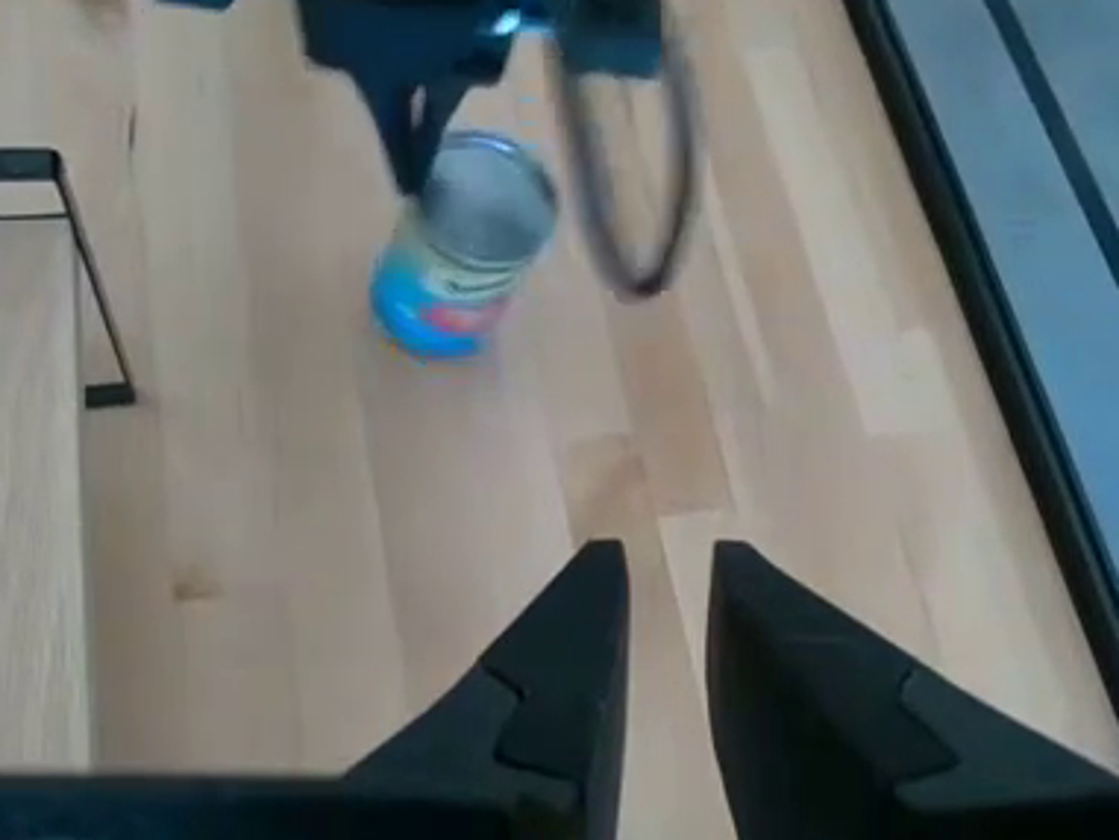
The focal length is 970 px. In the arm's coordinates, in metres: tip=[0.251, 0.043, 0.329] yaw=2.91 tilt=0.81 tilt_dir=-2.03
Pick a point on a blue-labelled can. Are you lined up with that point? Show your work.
Blue-labelled can: at (450, 251)
Where the gripper would land if lowered vertically: (400, 806)
Gap right in the image: about -0.002 m
Gap up in the image: about 0.219 m
Image right, in the arm's axes = (cos(yaw), sin(yaw)) = (cos(2.91), sin(2.91)) = (-0.973, 0.230)
Image up, in the arm's axes = (-sin(yaw), cos(yaw)) = (-0.230, -0.973)
Move = gap right * image right + gap up * image up = -0.002 * (-0.973, 0.230) + 0.219 * (-0.230, -0.973) = (-0.048, -0.214) m
Goal = tip + move = (0.251, 0.043) + (-0.048, -0.214) = (0.203, -0.171) m
Length of the move = sqrt((-0.048)^2 + (-0.214)^2) = 0.219 m
Lined up (within 0.02 m)? 0.219 >= 0.02, so no
